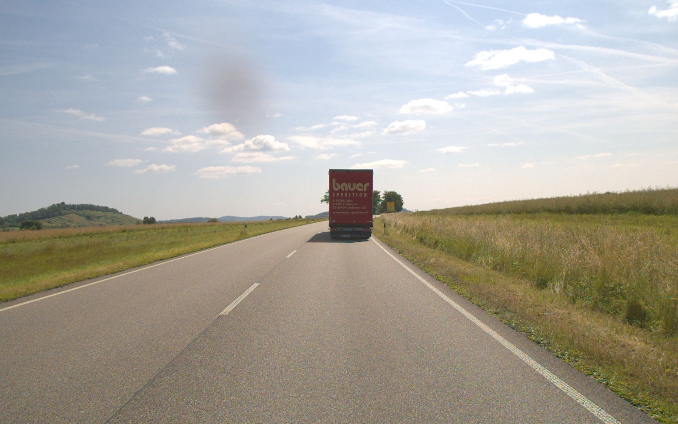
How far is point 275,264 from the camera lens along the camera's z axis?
59.5 ft

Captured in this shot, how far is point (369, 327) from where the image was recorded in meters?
8.11

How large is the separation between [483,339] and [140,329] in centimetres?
456

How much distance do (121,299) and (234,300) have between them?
86.3 inches

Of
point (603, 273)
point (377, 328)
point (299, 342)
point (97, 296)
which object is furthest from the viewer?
point (97, 296)

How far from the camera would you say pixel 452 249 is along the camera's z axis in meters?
23.4

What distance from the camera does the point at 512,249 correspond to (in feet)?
63.3

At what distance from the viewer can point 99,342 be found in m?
7.27

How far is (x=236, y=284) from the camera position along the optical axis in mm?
13064

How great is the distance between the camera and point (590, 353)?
6.53 m

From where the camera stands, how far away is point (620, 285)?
10.1 metres

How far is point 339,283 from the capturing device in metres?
13.3

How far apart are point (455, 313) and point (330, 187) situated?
79.7ft

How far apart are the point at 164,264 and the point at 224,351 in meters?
13.2

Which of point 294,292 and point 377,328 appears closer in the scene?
point 377,328

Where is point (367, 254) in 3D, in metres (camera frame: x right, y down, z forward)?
(1.13, 1.58, 23.40)

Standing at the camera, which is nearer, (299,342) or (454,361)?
(454,361)

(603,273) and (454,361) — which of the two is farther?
(603,273)

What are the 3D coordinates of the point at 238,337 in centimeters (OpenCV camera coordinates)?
(-126, 151, 747)

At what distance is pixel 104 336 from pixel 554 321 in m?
6.09

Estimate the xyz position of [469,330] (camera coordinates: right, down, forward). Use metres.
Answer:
(1.77, 1.53, 8.05)

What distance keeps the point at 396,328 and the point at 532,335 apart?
180 cm

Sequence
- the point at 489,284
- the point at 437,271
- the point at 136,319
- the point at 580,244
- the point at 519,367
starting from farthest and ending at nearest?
1. the point at 437,271
2. the point at 580,244
3. the point at 489,284
4. the point at 136,319
5. the point at 519,367
